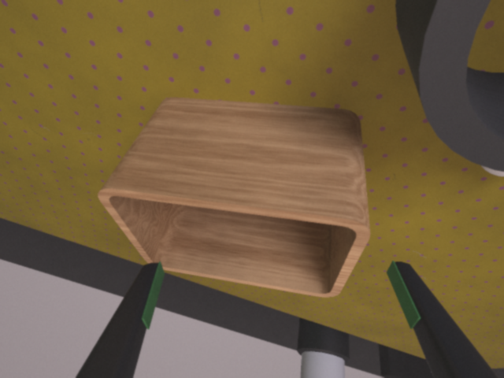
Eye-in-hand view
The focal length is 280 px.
Question: Is the gripper going to be short of the point at 262,92 even after moving 12 cm in the direction it points? Write 1 for yes and 0 for no.
Answer: 0

Question: fingertips to the bin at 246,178, forward component along the tool axis only?
Answer: Approx. 1.3 cm

Question: Along the line the hand is pointing, how far ahead of the fingertips does the point at 87,152 lie?
Answer: Approx. 10.0 cm

Question: gripper pushed 5 cm where it points... still short of the point at 71,169? Write 1 for yes and 0 for no.
Answer: 1

